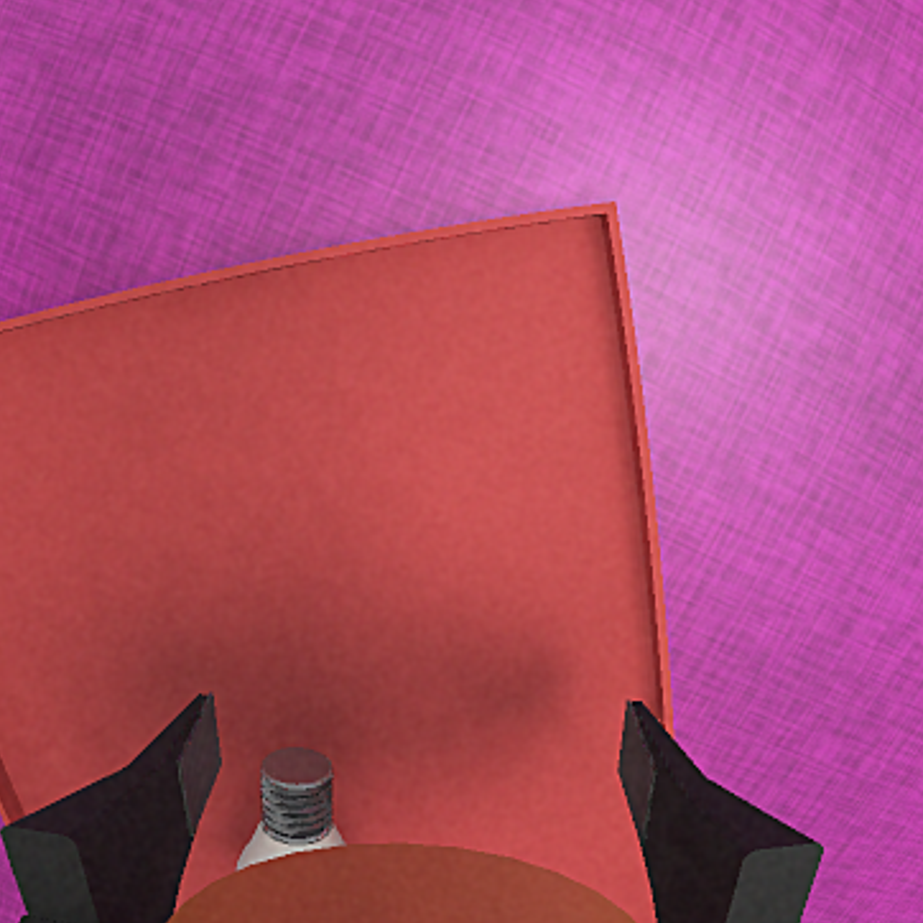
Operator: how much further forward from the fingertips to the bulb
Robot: About 0.9 cm.
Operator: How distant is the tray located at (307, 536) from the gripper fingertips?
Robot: About 5.2 cm.
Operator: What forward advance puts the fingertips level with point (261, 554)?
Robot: About 3.4 cm.
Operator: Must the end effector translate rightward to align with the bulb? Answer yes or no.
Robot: No.
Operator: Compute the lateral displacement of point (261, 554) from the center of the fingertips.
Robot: 3.6 cm left.
